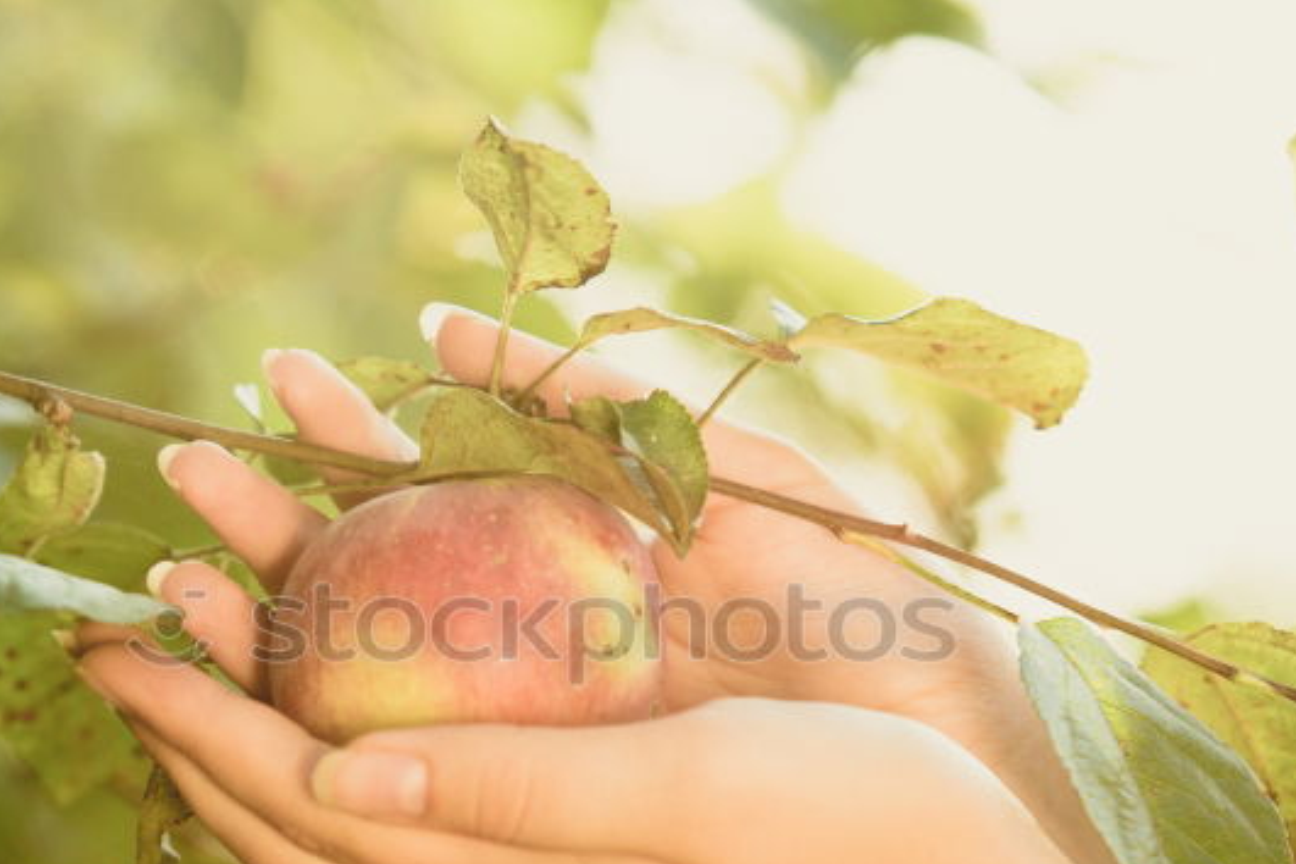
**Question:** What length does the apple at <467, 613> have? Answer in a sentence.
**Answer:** The real-world length of the apple at <467, 613> comes to approximately 7.0cm.

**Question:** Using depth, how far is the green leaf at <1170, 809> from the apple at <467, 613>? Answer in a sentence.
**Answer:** The apple at <467, 613> lies at a distance from the green leaf at <1170, 809> of about 12.4cm.

